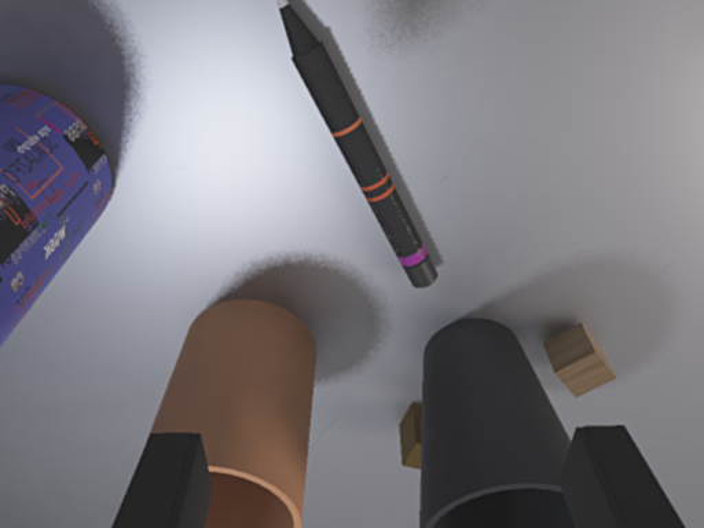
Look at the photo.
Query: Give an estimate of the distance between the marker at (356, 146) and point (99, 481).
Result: 30.6 cm
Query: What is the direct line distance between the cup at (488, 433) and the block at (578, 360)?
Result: 8.7 cm
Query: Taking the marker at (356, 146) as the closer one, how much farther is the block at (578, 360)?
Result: 5.4 cm
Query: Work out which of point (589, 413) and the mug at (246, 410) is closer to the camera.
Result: the mug at (246, 410)
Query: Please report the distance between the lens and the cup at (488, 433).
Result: 24.0 cm
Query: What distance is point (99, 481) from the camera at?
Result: 39.8 cm
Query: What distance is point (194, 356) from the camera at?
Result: 27.9 cm
